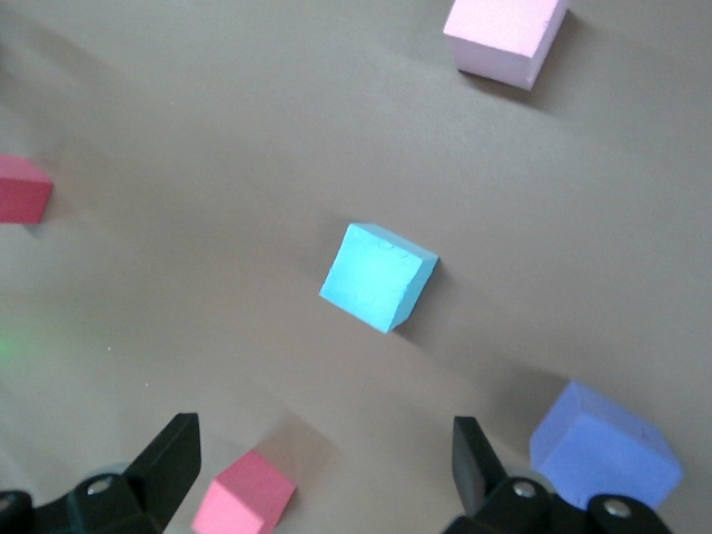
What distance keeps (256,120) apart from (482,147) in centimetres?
21.2

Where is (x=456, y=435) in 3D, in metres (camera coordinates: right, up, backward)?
(0.033, -0.056, -0.143)

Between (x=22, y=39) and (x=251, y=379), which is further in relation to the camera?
(x=22, y=39)

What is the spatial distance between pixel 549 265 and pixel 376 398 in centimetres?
18.5

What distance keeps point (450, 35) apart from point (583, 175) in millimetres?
138

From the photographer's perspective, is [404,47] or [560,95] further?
[404,47]

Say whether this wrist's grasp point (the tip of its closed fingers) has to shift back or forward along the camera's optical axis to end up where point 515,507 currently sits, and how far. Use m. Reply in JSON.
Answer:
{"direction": "back", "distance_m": 0.066}

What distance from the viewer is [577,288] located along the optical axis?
319 mm

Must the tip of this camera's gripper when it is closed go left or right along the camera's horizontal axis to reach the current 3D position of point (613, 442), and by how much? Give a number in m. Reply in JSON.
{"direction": "right", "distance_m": 0.167}

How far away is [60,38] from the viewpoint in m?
0.494

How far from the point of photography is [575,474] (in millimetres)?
270

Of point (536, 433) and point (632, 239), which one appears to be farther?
point (536, 433)

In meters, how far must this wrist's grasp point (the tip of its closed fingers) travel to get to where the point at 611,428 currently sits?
0.197

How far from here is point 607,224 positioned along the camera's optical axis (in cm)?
30.8

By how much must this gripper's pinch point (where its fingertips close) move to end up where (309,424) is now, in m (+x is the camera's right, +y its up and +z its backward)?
(-0.036, -0.090, -0.250)

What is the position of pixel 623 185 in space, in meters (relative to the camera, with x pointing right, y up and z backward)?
(0.188, 0.059, -0.303)

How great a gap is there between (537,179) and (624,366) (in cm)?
15.1

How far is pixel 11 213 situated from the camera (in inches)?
19.84

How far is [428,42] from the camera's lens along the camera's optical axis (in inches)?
13.58

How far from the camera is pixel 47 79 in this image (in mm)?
508

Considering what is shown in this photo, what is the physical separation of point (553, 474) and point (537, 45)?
0.887 ft

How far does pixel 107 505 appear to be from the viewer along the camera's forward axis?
98 mm

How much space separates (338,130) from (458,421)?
29.9cm

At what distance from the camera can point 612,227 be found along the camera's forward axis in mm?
307

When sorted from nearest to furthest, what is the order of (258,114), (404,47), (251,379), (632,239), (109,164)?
(632,239) < (404,47) < (258,114) < (251,379) < (109,164)

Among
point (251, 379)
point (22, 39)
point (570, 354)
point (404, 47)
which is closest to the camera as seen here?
point (570, 354)

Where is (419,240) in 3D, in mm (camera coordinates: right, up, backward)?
(51, 23, -360)
